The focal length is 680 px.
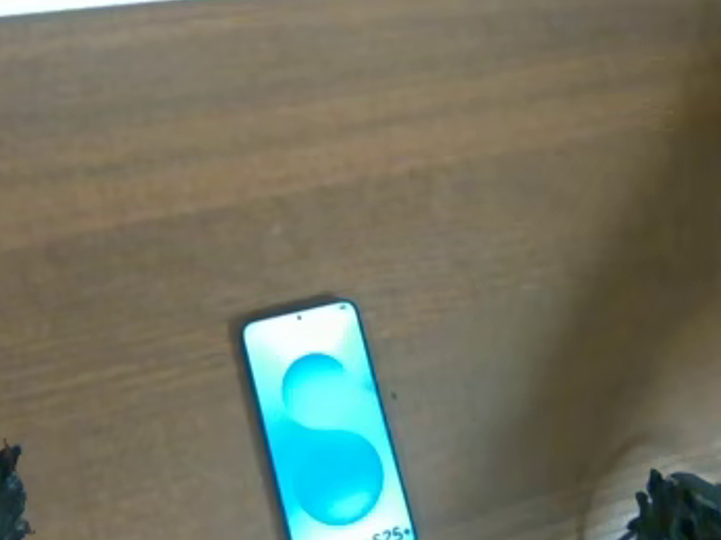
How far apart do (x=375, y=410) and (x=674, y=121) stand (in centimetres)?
35.1

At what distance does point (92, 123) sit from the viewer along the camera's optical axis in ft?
1.373

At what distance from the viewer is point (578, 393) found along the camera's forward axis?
47.1 centimetres

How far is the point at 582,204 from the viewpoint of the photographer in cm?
50.9

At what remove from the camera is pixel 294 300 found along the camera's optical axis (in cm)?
42.9

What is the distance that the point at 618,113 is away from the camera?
54.0cm

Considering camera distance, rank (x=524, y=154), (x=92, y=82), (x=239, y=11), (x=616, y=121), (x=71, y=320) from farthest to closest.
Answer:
(x=616, y=121) > (x=524, y=154) > (x=239, y=11) > (x=92, y=82) > (x=71, y=320)

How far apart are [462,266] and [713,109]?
0.282m

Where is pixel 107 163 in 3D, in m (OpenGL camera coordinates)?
(-0.158, 0.067, -0.415)

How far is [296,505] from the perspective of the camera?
0.394 m

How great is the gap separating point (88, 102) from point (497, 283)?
296 millimetres

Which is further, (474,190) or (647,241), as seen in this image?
(647,241)

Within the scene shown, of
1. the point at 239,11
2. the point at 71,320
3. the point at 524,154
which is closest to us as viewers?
the point at 71,320

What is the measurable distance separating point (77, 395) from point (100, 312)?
4.9 centimetres

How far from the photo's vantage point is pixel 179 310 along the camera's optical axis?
1.337 ft

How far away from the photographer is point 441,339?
1.482ft

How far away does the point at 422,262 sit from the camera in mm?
461

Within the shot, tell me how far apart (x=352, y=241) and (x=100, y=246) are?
0.158 metres

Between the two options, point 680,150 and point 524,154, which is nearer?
point 524,154

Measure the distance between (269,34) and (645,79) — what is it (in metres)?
0.310

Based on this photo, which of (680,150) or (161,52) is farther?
(680,150)

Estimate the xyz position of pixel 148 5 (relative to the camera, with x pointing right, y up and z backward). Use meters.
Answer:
(-0.142, 0.178, -0.446)

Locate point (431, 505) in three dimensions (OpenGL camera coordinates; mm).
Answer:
(44, -148, -424)
